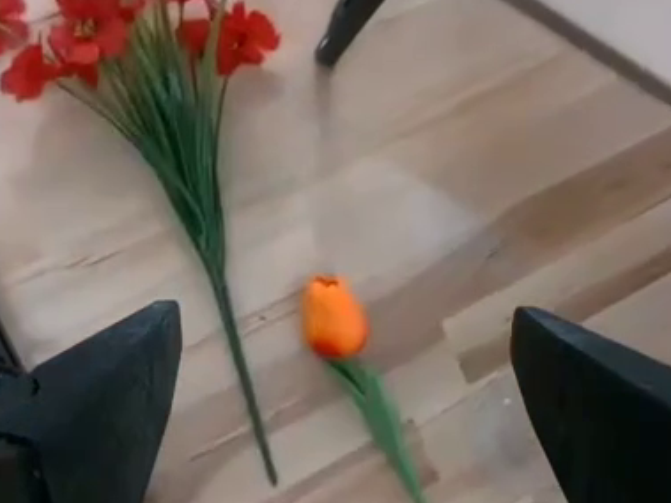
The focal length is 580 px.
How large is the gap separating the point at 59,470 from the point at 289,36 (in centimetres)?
29.8

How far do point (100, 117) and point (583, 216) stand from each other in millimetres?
296

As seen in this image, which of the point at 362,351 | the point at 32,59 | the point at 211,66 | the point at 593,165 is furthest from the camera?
the point at 593,165

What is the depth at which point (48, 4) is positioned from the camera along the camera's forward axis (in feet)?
0.950

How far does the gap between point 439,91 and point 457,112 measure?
17 mm

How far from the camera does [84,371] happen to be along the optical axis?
7.4cm

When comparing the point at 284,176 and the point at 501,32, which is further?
the point at 501,32

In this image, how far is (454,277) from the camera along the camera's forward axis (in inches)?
13.85

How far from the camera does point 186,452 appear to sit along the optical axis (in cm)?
31.6

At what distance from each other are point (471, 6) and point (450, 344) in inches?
8.07

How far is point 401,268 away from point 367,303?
29 millimetres

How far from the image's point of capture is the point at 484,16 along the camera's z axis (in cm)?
34.9

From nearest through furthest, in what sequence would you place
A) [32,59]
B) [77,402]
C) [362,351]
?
[77,402] < [32,59] < [362,351]

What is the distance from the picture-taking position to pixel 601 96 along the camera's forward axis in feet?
1.214

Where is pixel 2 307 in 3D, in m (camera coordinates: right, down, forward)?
(-0.175, 0.029, 0.291)

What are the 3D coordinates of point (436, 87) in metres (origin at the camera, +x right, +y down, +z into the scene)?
(0.060, -0.098, 0.344)

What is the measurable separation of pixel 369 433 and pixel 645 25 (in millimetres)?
249

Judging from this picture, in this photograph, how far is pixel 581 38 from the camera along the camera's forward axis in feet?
0.669

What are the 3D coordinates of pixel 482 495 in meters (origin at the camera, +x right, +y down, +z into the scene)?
(0.090, 0.150, 0.363)

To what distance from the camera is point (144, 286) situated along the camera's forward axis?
0.308 metres

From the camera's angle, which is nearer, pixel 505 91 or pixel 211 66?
pixel 211 66

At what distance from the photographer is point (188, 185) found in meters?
0.306

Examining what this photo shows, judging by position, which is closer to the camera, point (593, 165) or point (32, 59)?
point (32, 59)
